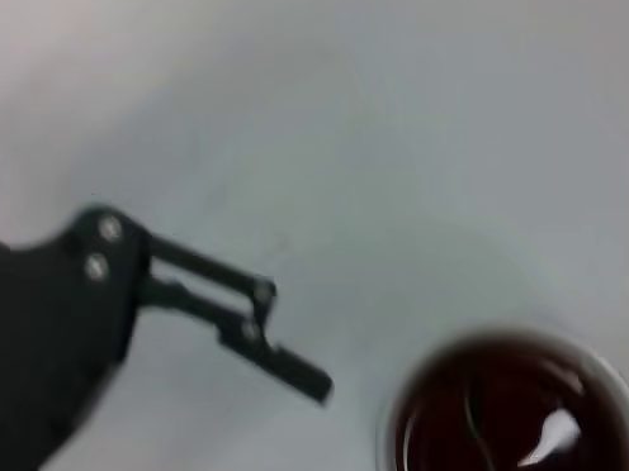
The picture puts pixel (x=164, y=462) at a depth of 328 mm.
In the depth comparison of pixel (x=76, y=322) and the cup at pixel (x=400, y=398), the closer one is pixel (x=76, y=322).
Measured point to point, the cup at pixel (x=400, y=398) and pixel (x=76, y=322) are 164 mm apart.
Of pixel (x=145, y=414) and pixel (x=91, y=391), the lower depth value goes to pixel (x=91, y=391).
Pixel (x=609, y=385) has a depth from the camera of 299 mm.
